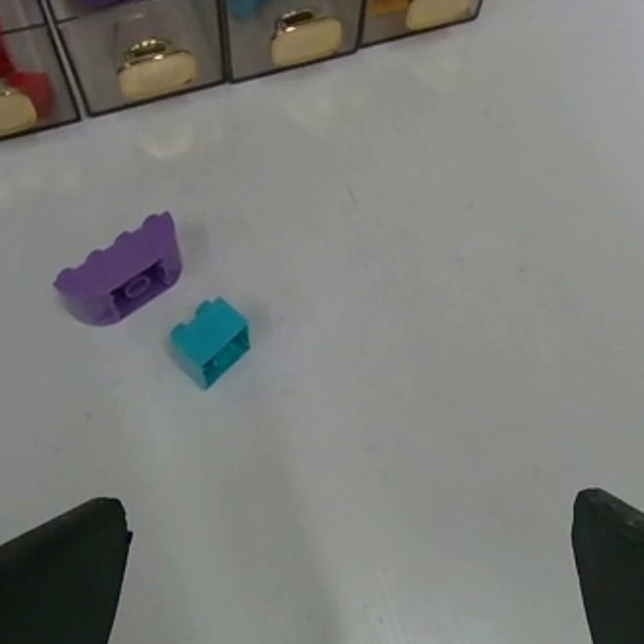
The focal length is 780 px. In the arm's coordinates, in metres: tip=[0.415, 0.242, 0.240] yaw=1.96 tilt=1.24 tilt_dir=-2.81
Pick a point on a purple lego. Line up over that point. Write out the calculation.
Purple lego: at (122, 276)
Where the gripper would land: (291, 621)
Offset right in the image ≈ -0.084 m
Offset up in the image ≈ 0.149 m
Image right, in the arm's axes = (cos(yaw), sin(yaw)) = (cos(1.96), sin(1.96)) = (-0.379, 0.925)
Image up, in the arm's axes = (-sin(yaw), cos(yaw)) = (-0.925, -0.379)
Move = offset right * image right + offset up * image up = -0.084 * (-0.379, 0.925) + 0.149 * (-0.925, -0.379) = (-0.106, -0.134) m
New position = tip + move = (0.415, 0.242) + (-0.106, -0.134) = (0.309, 0.108) m
Length of the move = sqrt((-0.106)^2 + (-0.134)^2) = 0.171 m
Lined up to begin with (within 0.02 m)? 0.171 >= 0.02, so no
